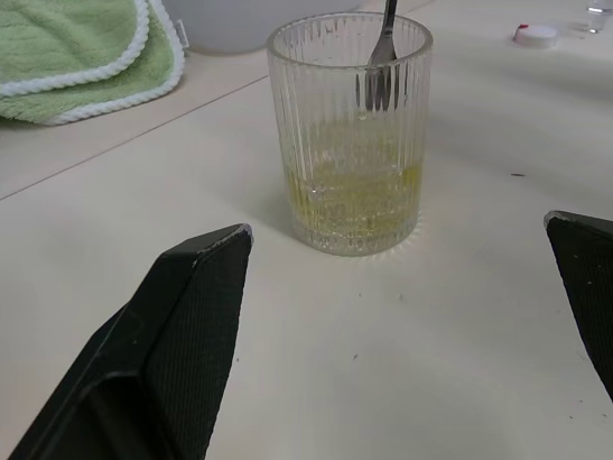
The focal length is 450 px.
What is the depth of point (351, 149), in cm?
19.2
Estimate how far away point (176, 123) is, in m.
0.326
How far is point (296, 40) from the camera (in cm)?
20.9
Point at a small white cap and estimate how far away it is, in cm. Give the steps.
Location: (529, 35)
Opposite edges: (515, 34), (557, 37)
Span in pixels = sqrt((557 - 515)^2 + (37 - 34)^2) = 42 px
Actual span ≈ 3.8 cm
Depth = focal length * actual span / span in pixels = 450 * 3.8 / 42 = 40.7 cm
